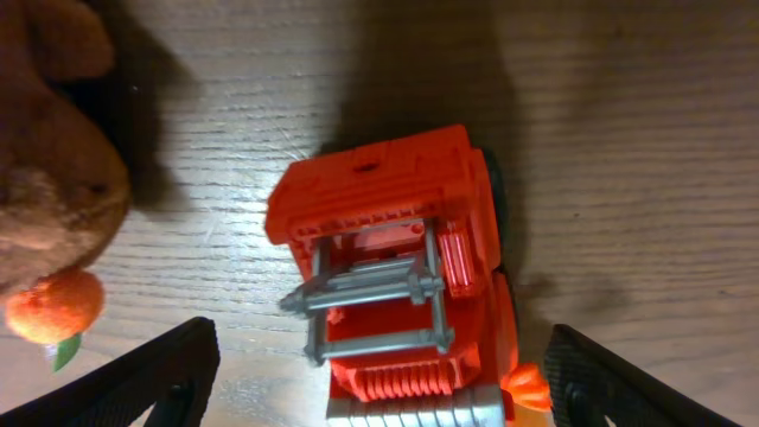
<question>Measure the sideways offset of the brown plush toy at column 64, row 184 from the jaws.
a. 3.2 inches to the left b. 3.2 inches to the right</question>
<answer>a. 3.2 inches to the left</answer>
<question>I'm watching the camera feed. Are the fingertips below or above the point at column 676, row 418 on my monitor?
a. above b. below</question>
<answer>a. above</answer>
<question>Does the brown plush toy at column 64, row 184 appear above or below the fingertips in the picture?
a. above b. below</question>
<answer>a. above</answer>
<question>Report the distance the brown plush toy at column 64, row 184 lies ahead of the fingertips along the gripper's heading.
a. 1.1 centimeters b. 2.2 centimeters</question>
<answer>b. 2.2 centimeters</answer>
